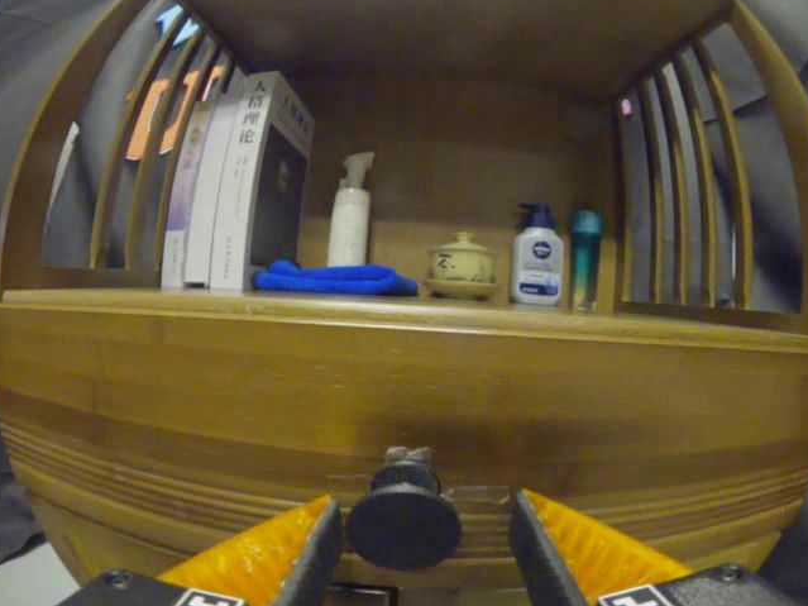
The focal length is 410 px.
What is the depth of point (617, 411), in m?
0.152
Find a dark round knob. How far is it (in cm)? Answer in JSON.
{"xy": [401, 519], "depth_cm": 10.9}
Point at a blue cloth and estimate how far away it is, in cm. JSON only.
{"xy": [368, 278], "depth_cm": 35.3}
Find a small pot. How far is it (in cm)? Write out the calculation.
Location: (458, 262)
Endpoints: (430, 257), (493, 257)
Apparent size = 493 - 430 = 63 px
Actual size ≈ 6.7 cm
Distance = focal length * actual size / apparent size = 410 * 6.7 / 63 = 43.6 cm
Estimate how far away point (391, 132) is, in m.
0.469
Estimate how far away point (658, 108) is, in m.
0.346
